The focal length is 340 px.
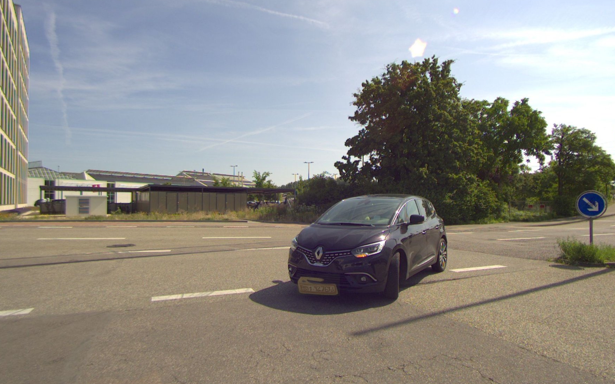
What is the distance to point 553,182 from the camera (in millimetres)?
38147

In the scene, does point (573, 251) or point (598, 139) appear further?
point (598, 139)

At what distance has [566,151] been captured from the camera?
36.6m

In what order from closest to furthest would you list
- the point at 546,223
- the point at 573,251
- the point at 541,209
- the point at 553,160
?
1. the point at 573,251
2. the point at 546,223
3. the point at 541,209
4. the point at 553,160

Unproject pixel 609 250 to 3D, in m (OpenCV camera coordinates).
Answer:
(7.62, 1.39, 8.21)

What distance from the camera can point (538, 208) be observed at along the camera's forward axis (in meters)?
32.7

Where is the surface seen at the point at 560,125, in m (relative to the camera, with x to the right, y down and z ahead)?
(28.45, -6.92, 36.72)

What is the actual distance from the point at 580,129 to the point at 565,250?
37524mm

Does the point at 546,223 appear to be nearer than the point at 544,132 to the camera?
Yes

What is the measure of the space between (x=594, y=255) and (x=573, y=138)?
38083mm

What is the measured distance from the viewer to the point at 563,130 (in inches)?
1414

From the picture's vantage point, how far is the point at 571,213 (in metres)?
30.2

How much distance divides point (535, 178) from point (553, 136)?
2920cm

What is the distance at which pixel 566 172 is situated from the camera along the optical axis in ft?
121

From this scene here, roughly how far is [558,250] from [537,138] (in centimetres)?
3530

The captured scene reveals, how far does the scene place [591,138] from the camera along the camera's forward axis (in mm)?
34855

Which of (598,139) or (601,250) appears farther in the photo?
(598,139)

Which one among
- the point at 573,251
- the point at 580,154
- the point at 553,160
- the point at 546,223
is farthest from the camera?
the point at 553,160

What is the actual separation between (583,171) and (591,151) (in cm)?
220

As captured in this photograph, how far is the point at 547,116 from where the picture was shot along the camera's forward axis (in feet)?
128

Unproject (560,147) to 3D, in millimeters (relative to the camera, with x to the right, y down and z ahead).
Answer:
(28957, -4690, 37374)

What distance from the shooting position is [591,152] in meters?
34.6

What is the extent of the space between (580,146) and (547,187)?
214 inches
